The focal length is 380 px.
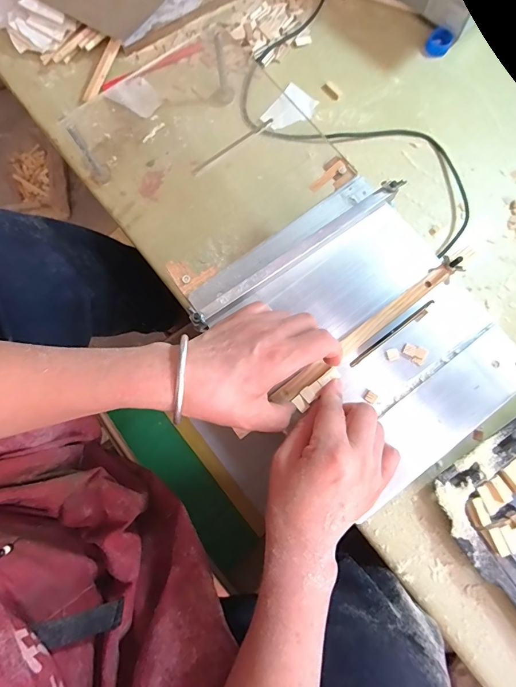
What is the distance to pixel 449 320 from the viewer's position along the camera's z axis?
1.206 ft

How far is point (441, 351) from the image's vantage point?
1.187 feet

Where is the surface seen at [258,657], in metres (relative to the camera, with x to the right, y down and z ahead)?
(0.001, 0.214, 0.255)

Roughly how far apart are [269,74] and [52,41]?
298 millimetres

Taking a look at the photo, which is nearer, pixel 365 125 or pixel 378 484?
pixel 378 484

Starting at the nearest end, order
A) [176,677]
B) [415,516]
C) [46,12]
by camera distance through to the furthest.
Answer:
1. [176,677]
2. [415,516]
3. [46,12]

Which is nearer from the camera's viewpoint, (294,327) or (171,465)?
(294,327)

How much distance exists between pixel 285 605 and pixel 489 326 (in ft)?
1.007

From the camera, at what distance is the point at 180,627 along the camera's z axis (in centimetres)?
31.8

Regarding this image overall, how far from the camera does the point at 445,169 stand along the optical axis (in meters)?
0.497

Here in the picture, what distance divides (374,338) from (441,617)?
0.304 metres

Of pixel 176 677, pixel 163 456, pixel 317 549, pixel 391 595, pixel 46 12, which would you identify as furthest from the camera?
pixel 163 456

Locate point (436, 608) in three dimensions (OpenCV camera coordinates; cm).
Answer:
(18.7, 27.9, 39.4)

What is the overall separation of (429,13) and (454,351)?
1.626 ft

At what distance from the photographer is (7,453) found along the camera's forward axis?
0.380 meters

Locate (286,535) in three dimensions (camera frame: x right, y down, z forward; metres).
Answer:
(0.020, 0.139, 0.271)

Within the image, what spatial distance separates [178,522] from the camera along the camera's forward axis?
15.96 inches

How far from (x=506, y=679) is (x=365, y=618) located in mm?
196

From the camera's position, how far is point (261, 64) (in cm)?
52.4

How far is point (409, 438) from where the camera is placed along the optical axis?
0.345 m

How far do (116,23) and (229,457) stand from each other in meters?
0.676

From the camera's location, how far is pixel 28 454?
38.4 cm

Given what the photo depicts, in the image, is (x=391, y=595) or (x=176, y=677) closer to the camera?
(x=176, y=677)
